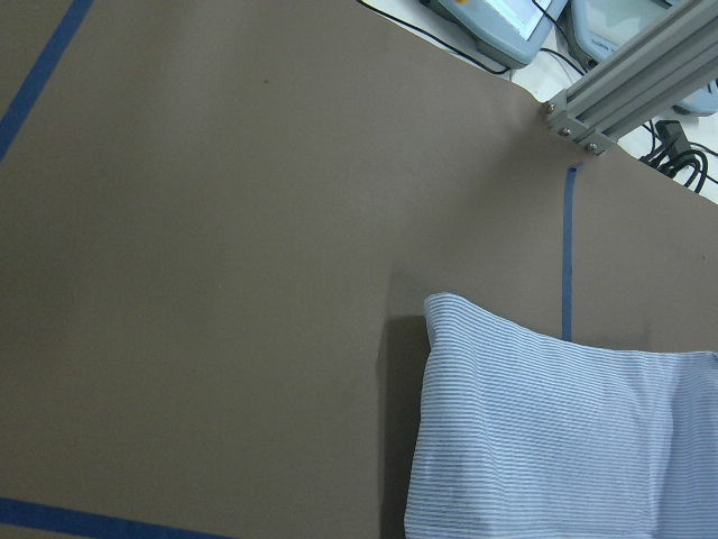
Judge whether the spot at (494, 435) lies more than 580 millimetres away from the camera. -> No.
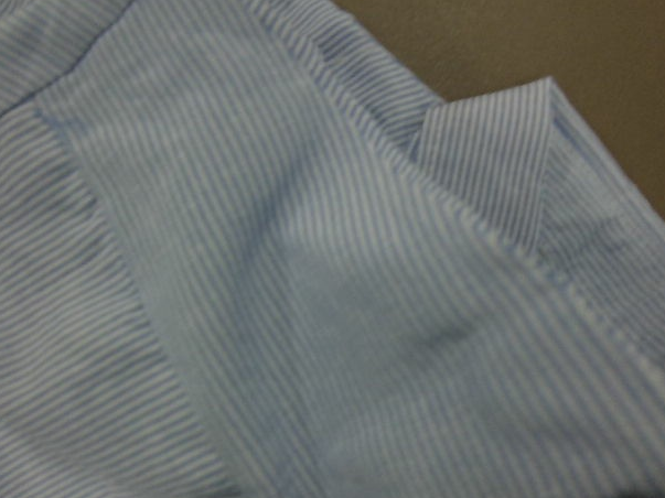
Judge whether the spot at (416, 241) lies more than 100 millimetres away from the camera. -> Yes.
